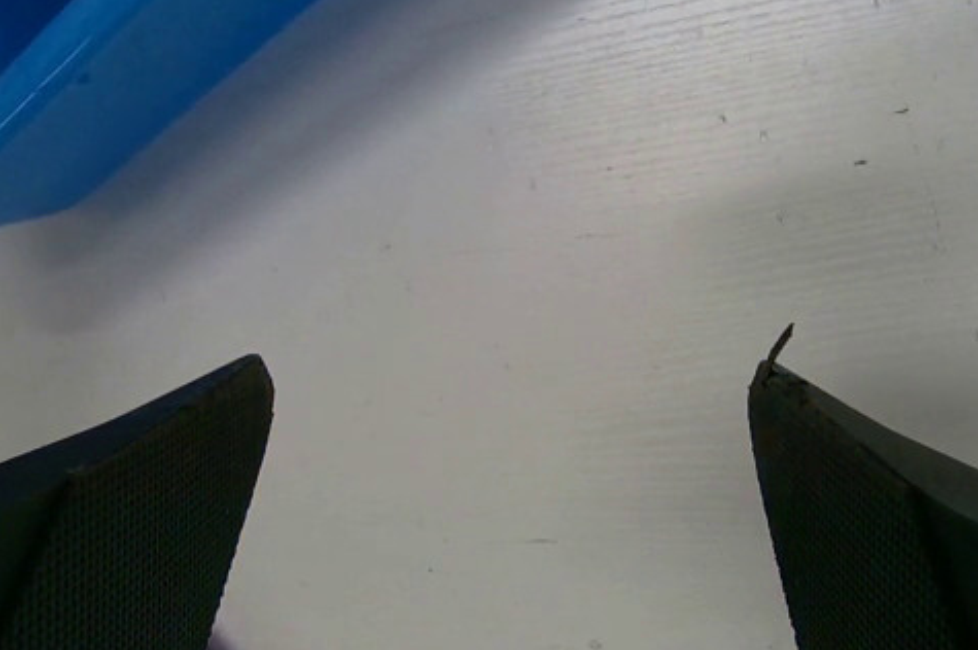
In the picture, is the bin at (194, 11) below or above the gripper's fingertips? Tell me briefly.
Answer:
In the picture, the bin at (194, 11) is above the gripper's fingertips.
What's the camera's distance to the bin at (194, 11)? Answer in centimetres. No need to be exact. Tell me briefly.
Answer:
I'd estimate 28 cm.
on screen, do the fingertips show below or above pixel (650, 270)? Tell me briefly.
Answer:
In the picture, the fingertips are below pixel (650, 270).
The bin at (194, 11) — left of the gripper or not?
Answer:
Yes.
